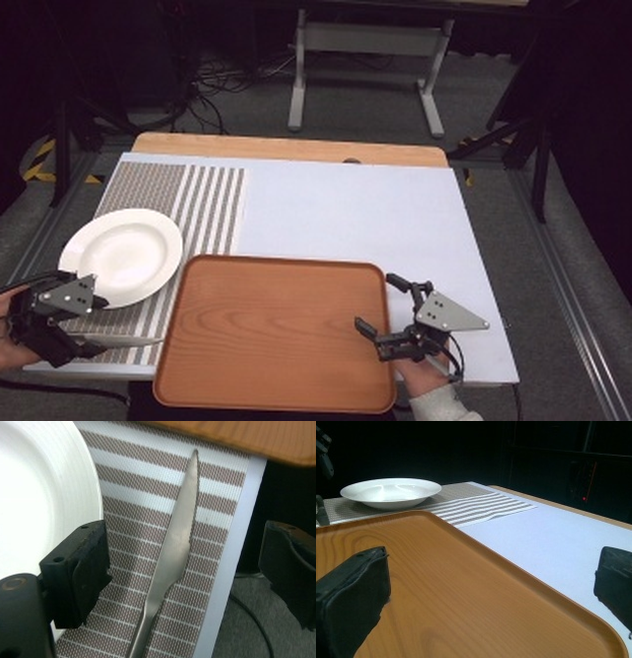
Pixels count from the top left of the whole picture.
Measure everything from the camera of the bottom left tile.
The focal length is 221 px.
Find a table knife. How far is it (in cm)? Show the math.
Position in the image: (173, 547)
Opposite edges: (159, 557), (185, 566)
Size in the image = sqrt((185 - 159)^2 + (566 - 557)^2) = 28 px
True size ≈ 2.1 cm
Depth = focal length * true size / size in the image = 221 * 2.1 / 28 = 16.6 cm
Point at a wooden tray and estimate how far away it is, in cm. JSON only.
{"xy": [259, 441], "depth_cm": 16.4}
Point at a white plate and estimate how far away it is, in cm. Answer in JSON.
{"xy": [15, 498], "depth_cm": 16.6}
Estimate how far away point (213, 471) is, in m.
0.168
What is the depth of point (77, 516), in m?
0.146
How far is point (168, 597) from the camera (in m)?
0.168
